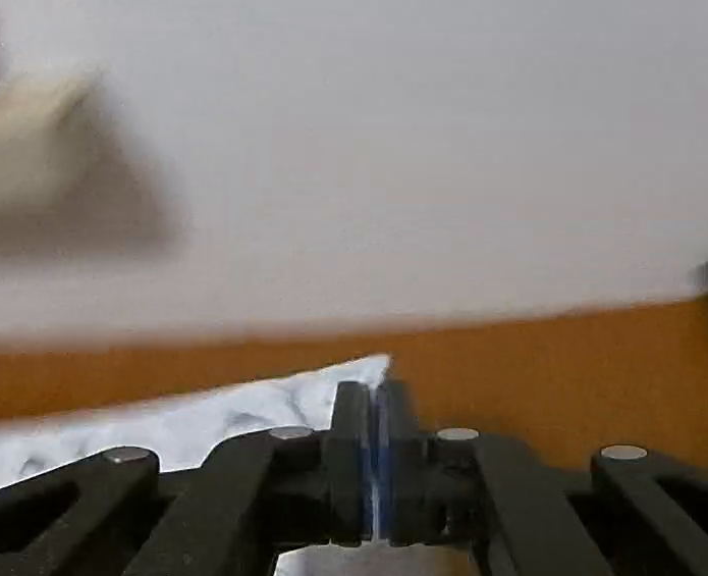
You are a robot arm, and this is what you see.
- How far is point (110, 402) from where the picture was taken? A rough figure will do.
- 280mm.
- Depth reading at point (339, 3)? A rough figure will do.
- 236mm.
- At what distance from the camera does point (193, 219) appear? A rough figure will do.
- 278mm.
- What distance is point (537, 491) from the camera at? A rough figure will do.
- 84mm.
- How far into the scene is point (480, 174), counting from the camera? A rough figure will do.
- 276mm.
